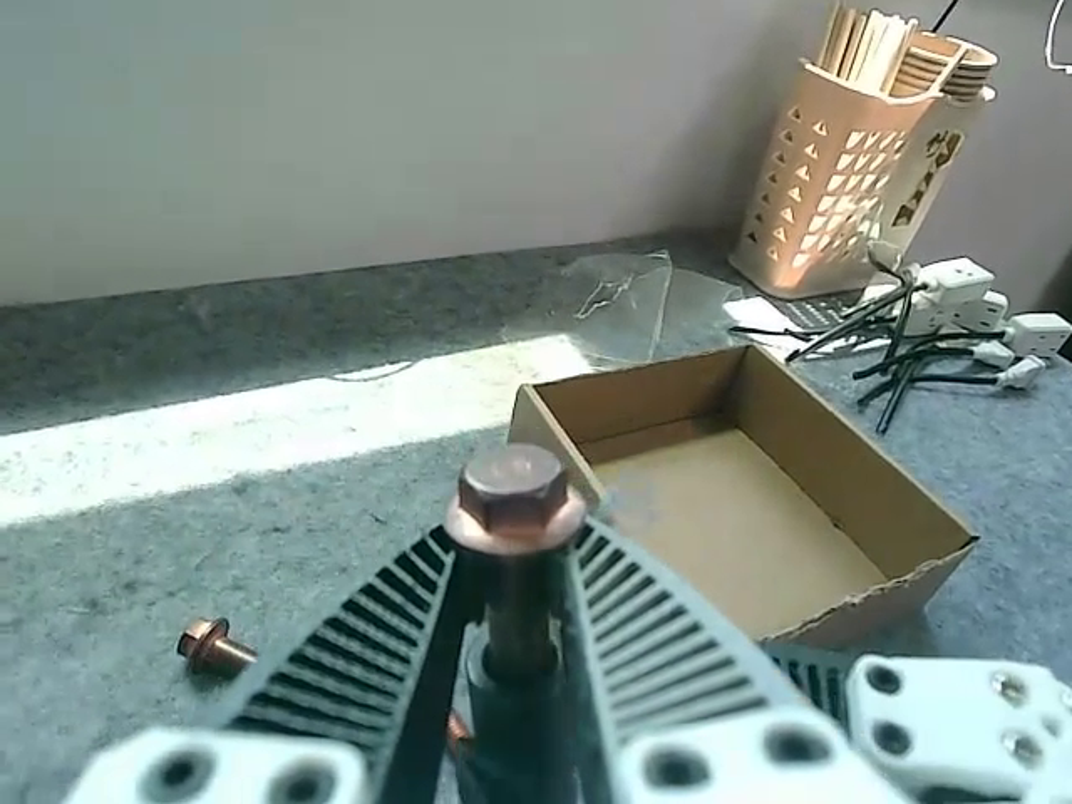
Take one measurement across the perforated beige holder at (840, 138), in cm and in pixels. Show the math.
True span ~ 15.1 cm
Opposite edges: (787, 296), (863, 92)
Apparent span = sqrt((863 - 787)**2 + (296 - 92)**2) = 218 px
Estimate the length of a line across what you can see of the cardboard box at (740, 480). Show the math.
True span ~ 17.2 cm
Opposite edges: (609, 372), (903, 614)
Apparent span = sqrt((903 - 609)**2 + (614 - 372)**2) = 381 px
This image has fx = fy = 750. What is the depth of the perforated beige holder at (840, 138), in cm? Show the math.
Depth = focal length * true span / apparent span = 750 * 15.1 / 218 = 51.9 cm
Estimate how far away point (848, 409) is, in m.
0.479
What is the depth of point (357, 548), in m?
0.328
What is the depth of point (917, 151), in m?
0.548
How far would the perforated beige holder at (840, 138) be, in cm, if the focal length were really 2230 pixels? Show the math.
Depth = focal length * true span / apparent span = 2230 * 15.1 / 218 = 154.5 cm
